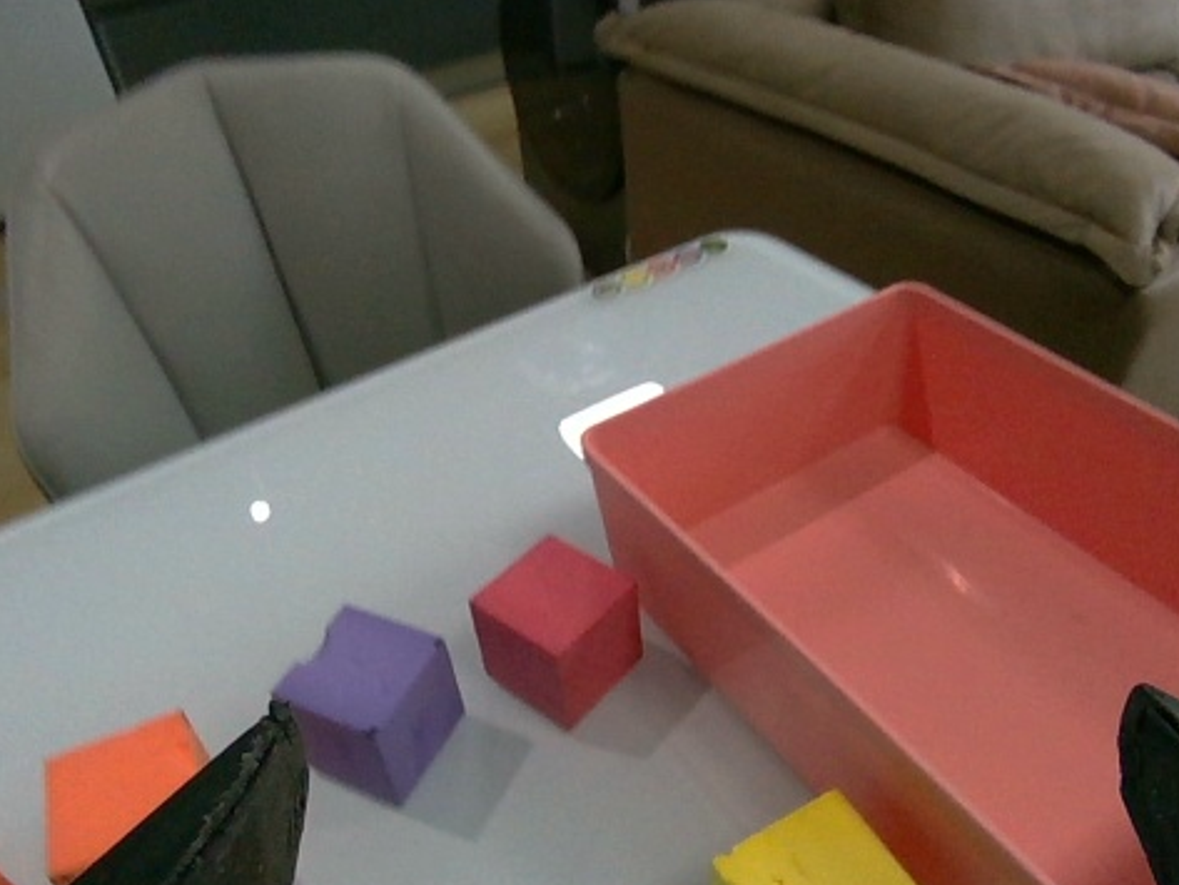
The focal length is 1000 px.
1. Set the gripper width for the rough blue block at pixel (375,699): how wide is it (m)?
0.075 m
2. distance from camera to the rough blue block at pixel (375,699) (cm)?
44.5 cm
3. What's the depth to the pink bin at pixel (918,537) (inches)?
23.0 in
